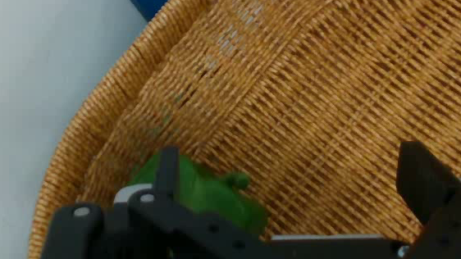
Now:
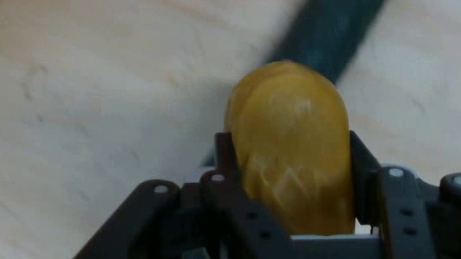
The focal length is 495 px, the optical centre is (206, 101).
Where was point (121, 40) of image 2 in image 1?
out of view
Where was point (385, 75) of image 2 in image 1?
out of view
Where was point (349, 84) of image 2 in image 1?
out of view
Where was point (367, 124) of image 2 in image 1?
out of view
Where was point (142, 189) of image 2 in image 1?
on the gripper
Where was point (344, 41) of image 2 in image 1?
out of view
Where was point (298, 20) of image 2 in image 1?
out of view
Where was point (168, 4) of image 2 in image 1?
out of view
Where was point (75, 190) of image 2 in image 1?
out of view
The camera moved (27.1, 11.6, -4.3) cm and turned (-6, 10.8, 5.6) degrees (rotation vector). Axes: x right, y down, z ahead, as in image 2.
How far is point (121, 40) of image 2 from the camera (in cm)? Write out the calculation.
Match in image 1: out of view, so can't triangulate
Depth by eye ≈ 29.7 cm
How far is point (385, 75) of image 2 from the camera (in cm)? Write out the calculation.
Match in image 1: out of view, so can't triangulate
Depth by eye ≈ 27.9 cm
